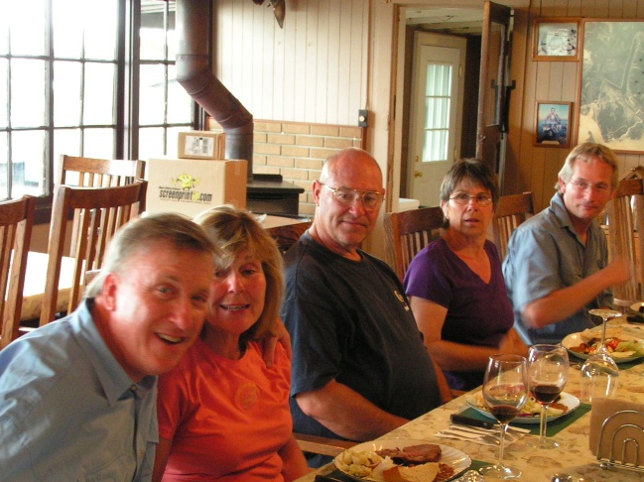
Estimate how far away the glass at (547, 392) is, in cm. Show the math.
Opposite edges: (547, 344), (547, 448)
Physical span ≈ 22.0 cm
Span in the image = 448 - 344 = 104 px
Focal length ≈ 1280 px
Distance from the camera = focal length × physical span / span in the image = 1280 × 22.0 / 104 = 270.8 cm
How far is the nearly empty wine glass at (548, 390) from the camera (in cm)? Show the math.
Opposite edges: (547, 344), (547, 448)
Physical span ≈ 21.9 cm
Span in the image = 448 - 344 = 104 px
Distance from the camera = focal length × physical span / span in the image = 1280 × 21.9 / 104 = 269.5 cm
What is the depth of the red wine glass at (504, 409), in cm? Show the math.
Opposite edges: (504, 354), (504, 479)
Physical span ≈ 24.0 cm
Span in the image = 479 - 354 = 125 px
Distance from the camera = focal length × physical span / span in the image = 1280 × 24.0 / 125 = 245.8 cm
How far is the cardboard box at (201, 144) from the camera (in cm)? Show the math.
Opposite edges: (177, 144), (225, 145)
Physical span ≈ 25.4 cm
Span in the image = √((225 - 177)² + (145 - 144)²) = 48 px
Distance from the camera = focal length × physical span / span in the image = 1280 × 25.4 / 48 = 677.3 cm
